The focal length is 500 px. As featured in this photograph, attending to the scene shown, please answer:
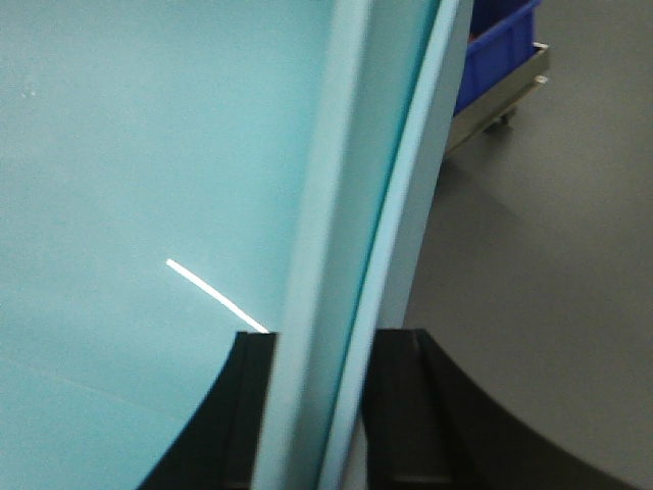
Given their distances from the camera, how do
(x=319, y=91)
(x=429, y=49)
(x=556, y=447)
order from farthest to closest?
(x=319, y=91)
(x=429, y=49)
(x=556, y=447)

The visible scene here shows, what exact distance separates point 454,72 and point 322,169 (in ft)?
0.35

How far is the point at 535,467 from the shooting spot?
66 millimetres

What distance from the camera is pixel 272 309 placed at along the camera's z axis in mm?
195

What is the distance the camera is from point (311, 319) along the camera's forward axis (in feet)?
0.29

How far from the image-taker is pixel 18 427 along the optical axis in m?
0.22

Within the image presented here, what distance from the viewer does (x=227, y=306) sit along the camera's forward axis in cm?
20.4

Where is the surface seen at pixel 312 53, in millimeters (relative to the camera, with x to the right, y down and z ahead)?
(-5, -63, 181)

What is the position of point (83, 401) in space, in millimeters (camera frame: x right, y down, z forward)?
(-103, 74, 216)

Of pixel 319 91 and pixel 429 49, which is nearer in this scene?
pixel 429 49

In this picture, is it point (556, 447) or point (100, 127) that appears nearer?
point (556, 447)

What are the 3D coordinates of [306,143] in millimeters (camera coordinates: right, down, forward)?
(-7, -32, 187)

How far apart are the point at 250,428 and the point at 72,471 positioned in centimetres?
17.4

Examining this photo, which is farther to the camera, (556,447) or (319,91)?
(319,91)

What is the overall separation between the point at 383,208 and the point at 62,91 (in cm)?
16.4

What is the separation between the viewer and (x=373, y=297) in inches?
3.99

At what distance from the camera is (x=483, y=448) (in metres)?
0.07

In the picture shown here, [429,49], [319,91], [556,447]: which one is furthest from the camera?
[319,91]

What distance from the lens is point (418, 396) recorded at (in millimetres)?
89

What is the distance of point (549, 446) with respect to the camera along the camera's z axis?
0.233 feet

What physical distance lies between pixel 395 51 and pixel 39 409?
0.21 m

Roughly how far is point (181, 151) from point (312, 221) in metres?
0.13

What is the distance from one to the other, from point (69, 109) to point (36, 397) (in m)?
0.12
